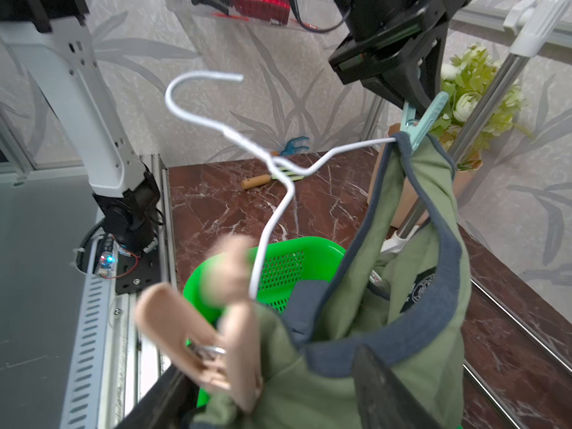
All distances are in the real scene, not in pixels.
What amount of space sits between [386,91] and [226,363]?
245 millimetres

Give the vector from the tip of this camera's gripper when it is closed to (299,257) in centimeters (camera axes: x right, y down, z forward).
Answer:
(2.6, 1.8, 32.4)

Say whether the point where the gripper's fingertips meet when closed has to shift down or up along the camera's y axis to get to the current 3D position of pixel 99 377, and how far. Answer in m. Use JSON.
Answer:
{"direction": "down", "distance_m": 0.156}

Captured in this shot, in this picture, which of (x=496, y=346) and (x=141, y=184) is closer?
(x=141, y=184)

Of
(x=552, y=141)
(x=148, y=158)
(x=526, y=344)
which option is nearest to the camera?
(x=526, y=344)

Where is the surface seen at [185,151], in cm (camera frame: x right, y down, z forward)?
(-30.4, -17.8, 71.4)

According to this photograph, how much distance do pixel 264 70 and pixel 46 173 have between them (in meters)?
0.60

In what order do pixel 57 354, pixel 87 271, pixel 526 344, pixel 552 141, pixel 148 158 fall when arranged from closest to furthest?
pixel 57 354 < pixel 87 271 < pixel 526 344 < pixel 552 141 < pixel 148 158

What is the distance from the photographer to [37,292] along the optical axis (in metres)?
0.38

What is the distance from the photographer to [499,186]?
0.59m

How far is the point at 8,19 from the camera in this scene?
20.8cm

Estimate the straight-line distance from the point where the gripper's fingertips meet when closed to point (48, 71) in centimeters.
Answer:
34.4

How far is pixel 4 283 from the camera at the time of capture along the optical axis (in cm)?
37.8

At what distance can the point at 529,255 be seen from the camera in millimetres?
562

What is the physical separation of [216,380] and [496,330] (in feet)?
1.91

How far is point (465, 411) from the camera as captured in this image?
0.36 m

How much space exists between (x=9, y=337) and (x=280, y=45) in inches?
29.94

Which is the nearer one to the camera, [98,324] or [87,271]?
[98,324]

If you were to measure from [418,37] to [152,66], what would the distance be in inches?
23.16

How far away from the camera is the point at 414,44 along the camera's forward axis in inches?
7.49

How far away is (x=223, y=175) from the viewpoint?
2.176 ft

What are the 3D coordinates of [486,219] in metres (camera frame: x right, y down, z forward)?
(0.500, 0.012, 0.627)

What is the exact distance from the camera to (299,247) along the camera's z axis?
408 mm

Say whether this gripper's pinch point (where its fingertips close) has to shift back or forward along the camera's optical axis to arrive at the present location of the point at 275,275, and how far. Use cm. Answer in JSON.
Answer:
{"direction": "forward", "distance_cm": 32.3}

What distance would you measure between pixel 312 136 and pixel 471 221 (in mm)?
523

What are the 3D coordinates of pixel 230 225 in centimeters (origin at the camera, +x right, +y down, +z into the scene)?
(-12.8, 2.3, 54.0)
